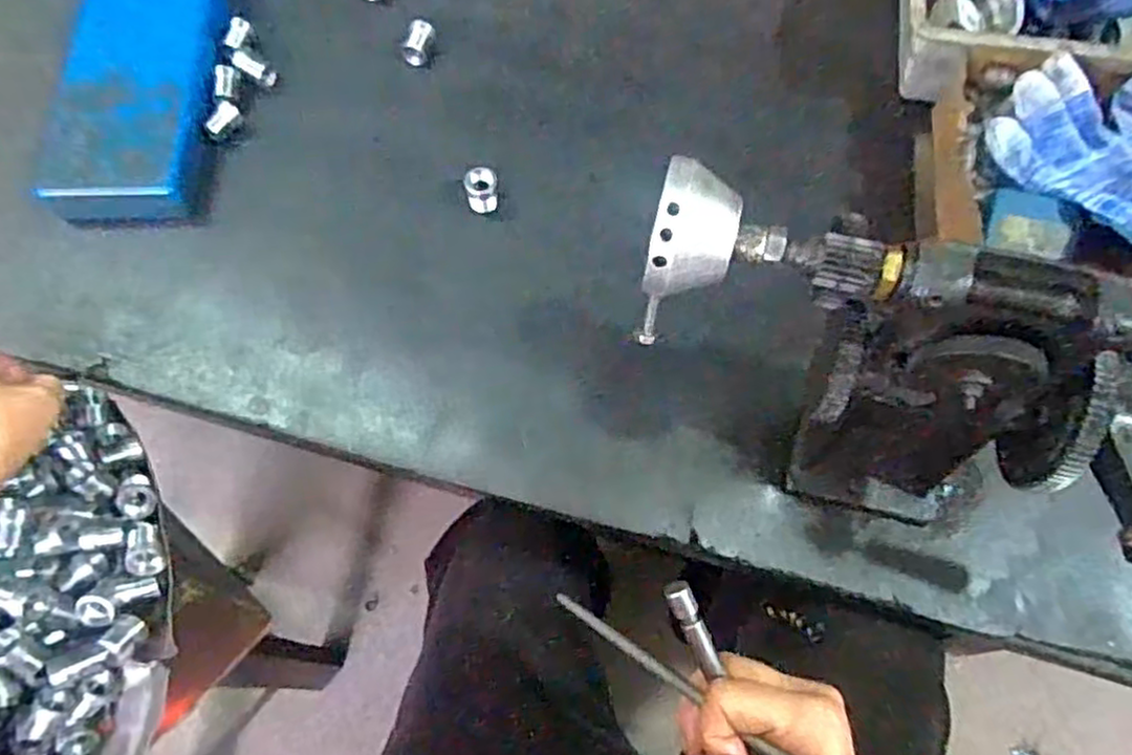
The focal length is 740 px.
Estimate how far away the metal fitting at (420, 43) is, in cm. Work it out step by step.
Edges: (425, 20), (411, 68)
True size ≈ 3.5 cm
Size in the image = √((425 − 411)² + (68 − 20)²) = 50 px
Depth = focal length × true size / size in the image = 740 × 3.5 / 50 = 51.8 cm
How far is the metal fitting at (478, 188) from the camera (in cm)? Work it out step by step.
Edges: (480, 166), (480, 216)
True size ≈ 3.2 cm
Size in the image = 216 − 166 = 50 px
Depth = focal length × true size / size in the image = 740 × 3.2 / 50 = 47.4 cm
